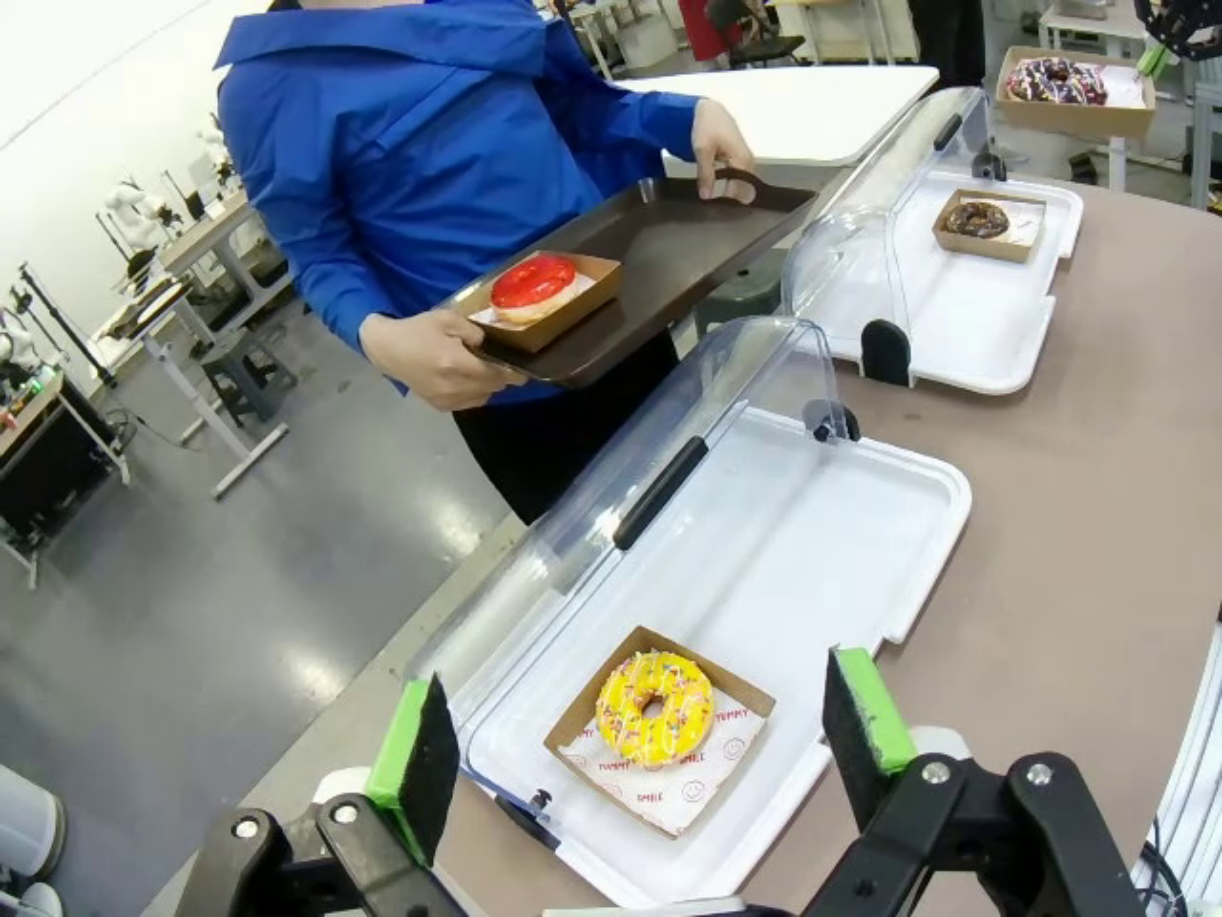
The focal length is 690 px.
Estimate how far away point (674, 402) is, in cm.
50.8
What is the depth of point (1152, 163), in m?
2.15
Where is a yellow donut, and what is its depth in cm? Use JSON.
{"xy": [673, 679], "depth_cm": 52.3}
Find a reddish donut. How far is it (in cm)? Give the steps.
Location: (531, 281)
Edges: (493, 301), (572, 261)
Span in the image = sqrt((572 - 493)^2 + (301 - 261)^2) = 89 px
True span ≈ 8.6 cm
Depth = focal length * true span / span in the image = 690 * 8.6 / 89 = 66.7 cm
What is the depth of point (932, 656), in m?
0.49
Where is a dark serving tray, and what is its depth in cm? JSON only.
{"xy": [680, 243], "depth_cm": 70.5}
